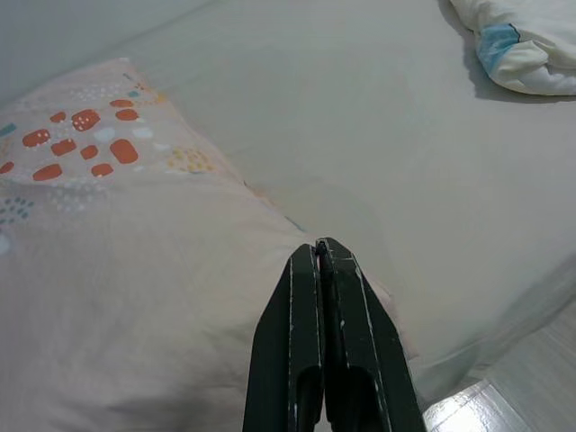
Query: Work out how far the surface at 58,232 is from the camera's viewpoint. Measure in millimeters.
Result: Approximately 348 mm.
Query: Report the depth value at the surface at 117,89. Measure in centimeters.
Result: Approximately 51.2 cm.
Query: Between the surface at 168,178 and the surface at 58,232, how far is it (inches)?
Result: Approximately 4.4 in.
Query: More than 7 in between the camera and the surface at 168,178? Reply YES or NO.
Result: YES.
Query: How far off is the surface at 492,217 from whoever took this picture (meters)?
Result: Approximately 0.426 m.
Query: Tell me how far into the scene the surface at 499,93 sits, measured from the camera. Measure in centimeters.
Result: Approximately 52.5 cm.
